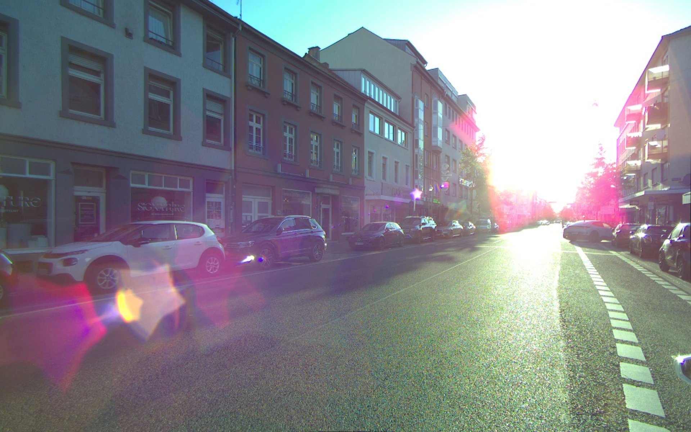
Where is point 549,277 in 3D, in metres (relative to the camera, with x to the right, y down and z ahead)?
(5.22, 1.48, 9.21)

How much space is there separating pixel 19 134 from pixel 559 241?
1043 inches

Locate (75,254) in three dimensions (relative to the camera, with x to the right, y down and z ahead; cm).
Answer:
(-538, 68, 699)

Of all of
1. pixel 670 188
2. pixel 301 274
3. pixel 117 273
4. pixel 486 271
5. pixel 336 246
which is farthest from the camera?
pixel 670 188

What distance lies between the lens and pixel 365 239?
59.6ft

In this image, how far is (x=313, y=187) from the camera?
20.6m

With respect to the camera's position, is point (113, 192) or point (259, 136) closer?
point (113, 192)

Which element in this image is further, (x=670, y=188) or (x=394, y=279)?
(x=670, y=188)

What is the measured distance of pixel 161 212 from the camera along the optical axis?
1523cm

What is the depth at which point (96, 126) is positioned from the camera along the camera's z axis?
36.2 feet

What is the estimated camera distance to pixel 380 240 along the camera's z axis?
1866cm

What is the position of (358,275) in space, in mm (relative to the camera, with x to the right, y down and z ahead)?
(271, 1409, 9094)

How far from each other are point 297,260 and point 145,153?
638 cm

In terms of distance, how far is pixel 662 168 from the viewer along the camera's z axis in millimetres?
29906

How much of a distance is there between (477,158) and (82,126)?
3755 centimetres

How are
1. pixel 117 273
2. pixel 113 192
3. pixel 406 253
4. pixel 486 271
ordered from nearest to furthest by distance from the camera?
pixel 117 273 → pixel 486 271 → pixel 113 192 → pixel 406 253

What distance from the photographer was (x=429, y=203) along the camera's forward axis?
3335cm

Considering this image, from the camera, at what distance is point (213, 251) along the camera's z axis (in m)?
9.80

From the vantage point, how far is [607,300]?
6.79m

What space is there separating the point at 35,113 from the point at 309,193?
41.1ft

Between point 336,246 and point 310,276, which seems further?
point 336,246

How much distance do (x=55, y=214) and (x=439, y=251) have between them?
13522 millimetres

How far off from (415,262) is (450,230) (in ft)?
63.6
